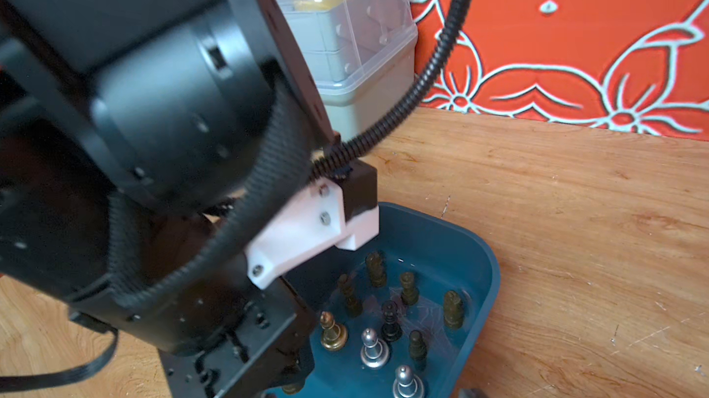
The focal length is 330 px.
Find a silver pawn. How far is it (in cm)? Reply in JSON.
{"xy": [376, 352], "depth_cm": 28.2}
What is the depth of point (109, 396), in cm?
32.4
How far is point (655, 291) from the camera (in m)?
0.29
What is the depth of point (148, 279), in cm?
11.4
